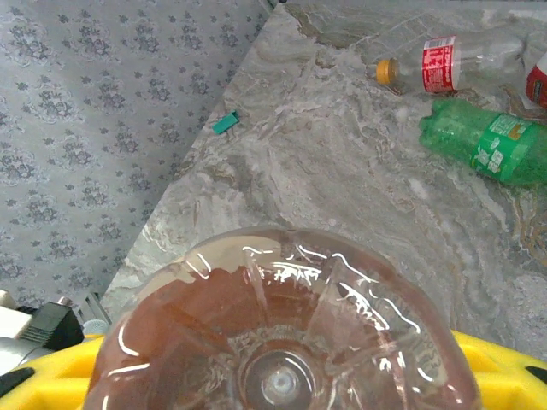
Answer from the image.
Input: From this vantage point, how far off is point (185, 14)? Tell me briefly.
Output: The depth of point (185, 14) is 23.7 in.
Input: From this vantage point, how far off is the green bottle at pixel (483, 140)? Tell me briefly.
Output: The depth of the green bottle at pixel (483, 140) is 12.8 in.
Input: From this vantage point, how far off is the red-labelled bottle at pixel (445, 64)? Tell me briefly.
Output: The depth of the red-labelled bottle at pixel (445, 64) is 14.7 in.
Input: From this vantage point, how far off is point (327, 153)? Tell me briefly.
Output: The depth of point (327, 153) is 19.1 in.
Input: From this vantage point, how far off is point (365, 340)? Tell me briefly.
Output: The depth of point (365, 340) is 2.6 in.
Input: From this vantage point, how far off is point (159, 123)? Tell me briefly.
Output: The depth of point (159, 123) is 25.6 in.
